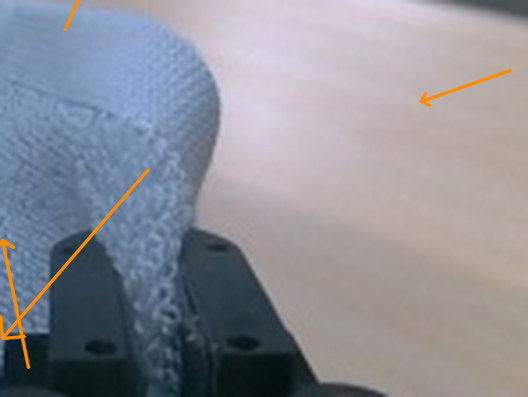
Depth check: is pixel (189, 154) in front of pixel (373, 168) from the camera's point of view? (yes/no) yes
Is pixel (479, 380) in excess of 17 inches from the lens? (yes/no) no
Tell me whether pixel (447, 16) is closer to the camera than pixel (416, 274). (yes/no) no
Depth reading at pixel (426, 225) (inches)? ~12.2 inches
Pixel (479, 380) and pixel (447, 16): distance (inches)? ~8.6 inches
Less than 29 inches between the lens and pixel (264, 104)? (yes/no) yes
